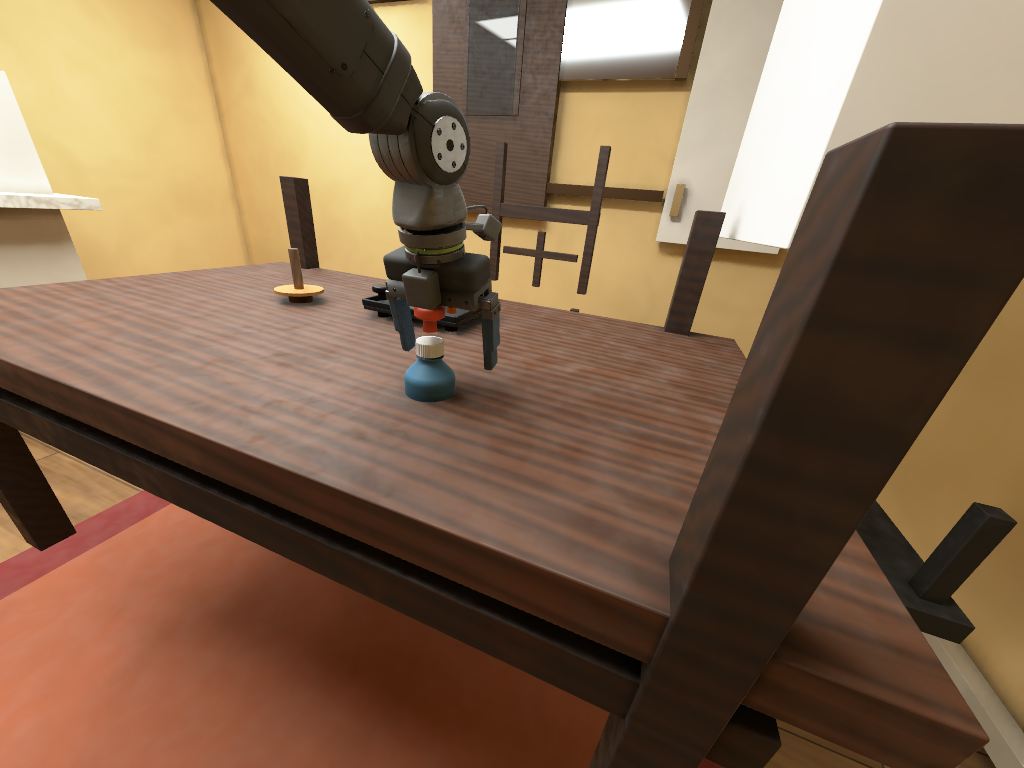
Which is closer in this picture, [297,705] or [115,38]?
[297,705]

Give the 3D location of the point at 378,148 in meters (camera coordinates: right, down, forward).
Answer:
(-0.118, -0.208, 0.323)

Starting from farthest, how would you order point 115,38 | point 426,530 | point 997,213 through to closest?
point 115,38
point 426,530
point 997,213

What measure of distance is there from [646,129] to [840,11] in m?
1.637

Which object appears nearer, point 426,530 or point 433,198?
point 426,530

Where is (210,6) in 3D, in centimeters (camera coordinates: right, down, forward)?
(-193.3, -242.1, 234.1)

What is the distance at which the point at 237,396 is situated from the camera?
1.297 feet

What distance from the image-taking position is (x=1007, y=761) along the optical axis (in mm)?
740

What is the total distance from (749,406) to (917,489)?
1.589 metres

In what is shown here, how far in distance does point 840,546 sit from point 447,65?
8.270ft

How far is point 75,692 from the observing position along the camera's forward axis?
0.759 metres

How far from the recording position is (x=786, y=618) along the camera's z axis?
18.1 centimetres

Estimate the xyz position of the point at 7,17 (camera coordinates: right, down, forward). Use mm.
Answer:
(-2420, -1758, 1751)

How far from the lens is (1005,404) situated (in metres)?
0.964

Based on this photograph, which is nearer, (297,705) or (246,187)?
(297,705)

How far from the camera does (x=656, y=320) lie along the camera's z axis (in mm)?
2093

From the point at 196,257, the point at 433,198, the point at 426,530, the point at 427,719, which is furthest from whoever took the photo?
the point at 196,257

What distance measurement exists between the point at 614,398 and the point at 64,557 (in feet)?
5.138

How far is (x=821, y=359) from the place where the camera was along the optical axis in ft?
0.446

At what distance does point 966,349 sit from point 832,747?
3.928 feet

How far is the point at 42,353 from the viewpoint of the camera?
0.447 metres

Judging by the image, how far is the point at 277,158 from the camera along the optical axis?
8.478 ft

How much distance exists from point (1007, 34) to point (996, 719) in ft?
4.215
